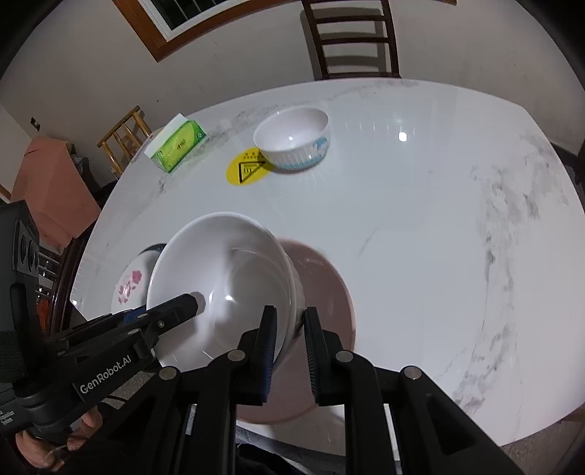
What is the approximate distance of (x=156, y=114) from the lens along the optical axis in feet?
3.652

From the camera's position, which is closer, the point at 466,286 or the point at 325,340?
the point at 325,340

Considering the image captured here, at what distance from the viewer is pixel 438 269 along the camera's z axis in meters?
0.206

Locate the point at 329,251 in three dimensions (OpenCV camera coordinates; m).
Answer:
(0.047, -0.002, 0.257)

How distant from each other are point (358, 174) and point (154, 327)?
0.294 metres

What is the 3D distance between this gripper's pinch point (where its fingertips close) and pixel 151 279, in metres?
0.102

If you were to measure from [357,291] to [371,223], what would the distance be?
3.35 inches

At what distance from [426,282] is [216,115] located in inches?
24.96

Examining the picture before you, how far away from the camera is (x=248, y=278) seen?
0.559 feet

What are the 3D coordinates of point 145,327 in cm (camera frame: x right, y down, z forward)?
(-7.8, 4.1, 9.9)

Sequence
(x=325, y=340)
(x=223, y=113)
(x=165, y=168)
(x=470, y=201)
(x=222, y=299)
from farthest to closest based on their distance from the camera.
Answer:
(x=223, y=113) → (x=165, y=168) → (x=470, y=201) → (x=222, y=299) → (x=325, y=340)

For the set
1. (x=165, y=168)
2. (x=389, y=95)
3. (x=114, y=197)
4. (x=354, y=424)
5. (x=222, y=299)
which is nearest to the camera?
(x=354, y=424)

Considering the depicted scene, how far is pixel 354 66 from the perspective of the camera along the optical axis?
76.3 cm

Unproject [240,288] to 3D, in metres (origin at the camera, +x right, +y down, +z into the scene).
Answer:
(-0.038, 0.028, 0.173)

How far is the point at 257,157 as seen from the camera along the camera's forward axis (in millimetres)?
371

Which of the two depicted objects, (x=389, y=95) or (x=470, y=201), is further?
(x=389, y=95)

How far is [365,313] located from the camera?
0.215 metres

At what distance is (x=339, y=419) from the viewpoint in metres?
0.175

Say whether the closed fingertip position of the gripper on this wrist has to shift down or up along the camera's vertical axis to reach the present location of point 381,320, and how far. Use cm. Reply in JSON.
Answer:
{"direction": "down", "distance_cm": 3.2}

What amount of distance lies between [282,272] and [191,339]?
8.8cm

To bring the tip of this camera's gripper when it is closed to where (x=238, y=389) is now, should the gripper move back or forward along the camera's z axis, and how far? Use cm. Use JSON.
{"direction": "back", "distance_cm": 6.5}

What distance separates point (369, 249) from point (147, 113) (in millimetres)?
1662

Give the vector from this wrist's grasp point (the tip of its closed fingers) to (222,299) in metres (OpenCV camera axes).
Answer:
(-0.055, 0.002, 0.045)

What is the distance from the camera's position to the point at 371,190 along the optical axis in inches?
10.74

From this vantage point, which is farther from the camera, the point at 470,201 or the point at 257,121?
the point at 257,121

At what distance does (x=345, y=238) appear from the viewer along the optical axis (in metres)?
0.257

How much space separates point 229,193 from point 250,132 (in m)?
0.169
